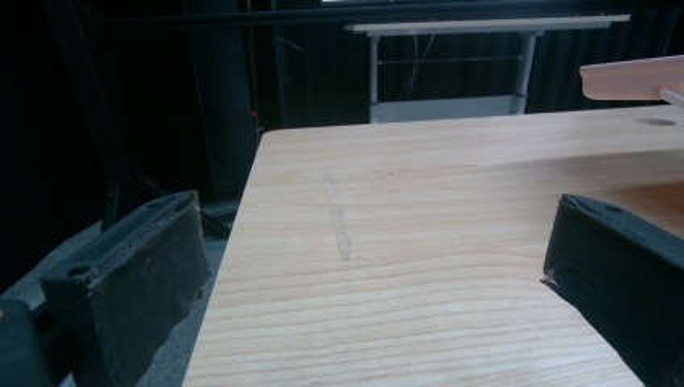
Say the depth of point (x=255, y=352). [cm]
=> That's 17.6 centimeters.
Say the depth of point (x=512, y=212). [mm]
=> Its depth is about 287 millimeters.
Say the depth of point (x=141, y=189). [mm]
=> Looks like 869 millimeters.
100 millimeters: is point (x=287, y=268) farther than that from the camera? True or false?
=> True.
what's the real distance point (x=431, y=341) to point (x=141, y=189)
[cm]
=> About 88.6 centimeters apart.
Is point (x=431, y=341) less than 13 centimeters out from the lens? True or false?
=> False.
